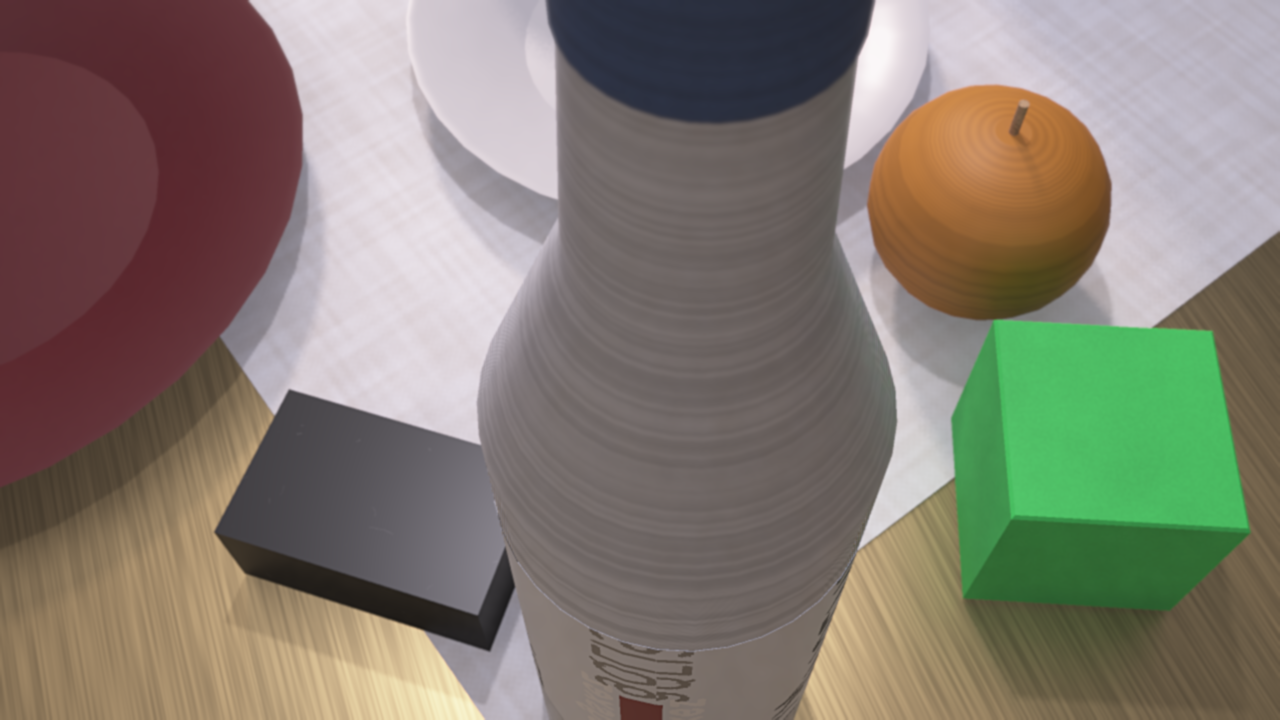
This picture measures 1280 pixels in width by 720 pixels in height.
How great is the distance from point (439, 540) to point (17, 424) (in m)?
0.12

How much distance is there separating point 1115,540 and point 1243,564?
2.50 inches

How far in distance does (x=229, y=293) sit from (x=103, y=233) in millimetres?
54

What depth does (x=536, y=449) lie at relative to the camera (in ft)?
0.54

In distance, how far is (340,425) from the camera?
1.010 feet

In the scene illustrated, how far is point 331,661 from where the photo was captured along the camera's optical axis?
30.6 centimetres

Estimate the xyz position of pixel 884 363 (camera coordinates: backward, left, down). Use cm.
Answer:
(-17.7, -3.4, 0.0)

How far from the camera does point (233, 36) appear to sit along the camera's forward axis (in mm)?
387

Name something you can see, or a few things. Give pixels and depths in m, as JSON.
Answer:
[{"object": "block", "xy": [1094, 466], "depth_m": 0.276}]

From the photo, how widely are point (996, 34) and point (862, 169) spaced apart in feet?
0.23

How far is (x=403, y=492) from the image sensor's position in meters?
0.30

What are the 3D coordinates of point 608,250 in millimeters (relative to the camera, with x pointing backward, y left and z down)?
(-132, 3, -11)

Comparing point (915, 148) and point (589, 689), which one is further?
point (915, 148)

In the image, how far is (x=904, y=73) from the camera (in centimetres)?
37.6

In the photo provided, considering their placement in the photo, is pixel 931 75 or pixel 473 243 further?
pixel 931 75

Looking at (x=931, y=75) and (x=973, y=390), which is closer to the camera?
(x=973, y=390)

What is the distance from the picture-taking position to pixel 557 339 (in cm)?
15.2

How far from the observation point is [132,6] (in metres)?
0.40
